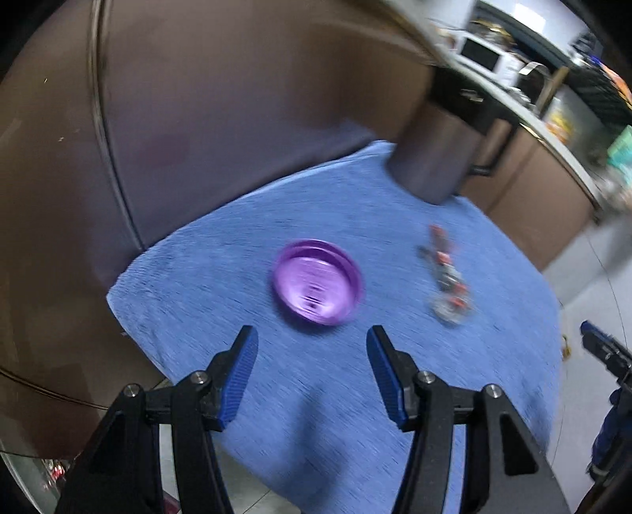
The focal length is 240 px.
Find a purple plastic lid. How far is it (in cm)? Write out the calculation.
Pixel: (316, 279)
Edge pixels: (279, 255), (355, 305)
Size in the image = √((355 - 279)² + (305 - 255)²) = 91 px
Physical size ≈ 8.1 cm
Depth = focal length · physical size / size in the image = 240 · 8.1 / 91 = 21.4 cm
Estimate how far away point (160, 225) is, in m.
0.205
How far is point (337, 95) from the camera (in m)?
0.276
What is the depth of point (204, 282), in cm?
19.1
